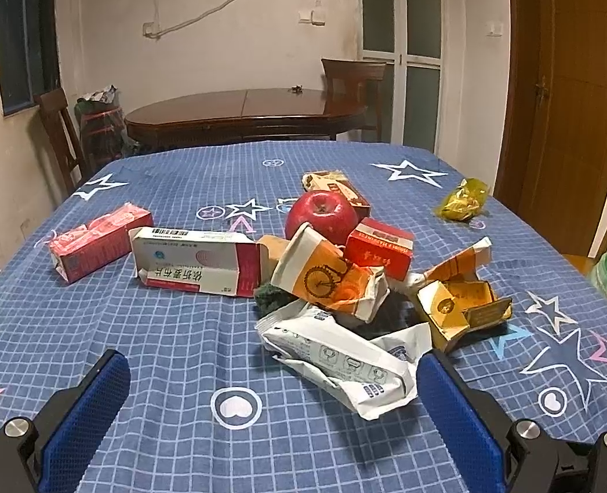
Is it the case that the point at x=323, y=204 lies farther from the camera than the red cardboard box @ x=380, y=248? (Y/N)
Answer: Y.
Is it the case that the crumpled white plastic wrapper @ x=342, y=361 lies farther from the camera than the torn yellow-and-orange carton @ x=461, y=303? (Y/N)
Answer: N.
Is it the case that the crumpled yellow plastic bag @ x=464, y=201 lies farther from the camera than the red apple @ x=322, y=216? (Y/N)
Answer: Y.
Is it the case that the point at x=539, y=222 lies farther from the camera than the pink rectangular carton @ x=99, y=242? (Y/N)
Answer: Y.
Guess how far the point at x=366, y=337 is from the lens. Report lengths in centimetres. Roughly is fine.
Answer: 28
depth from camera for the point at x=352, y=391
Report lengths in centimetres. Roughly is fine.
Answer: 21
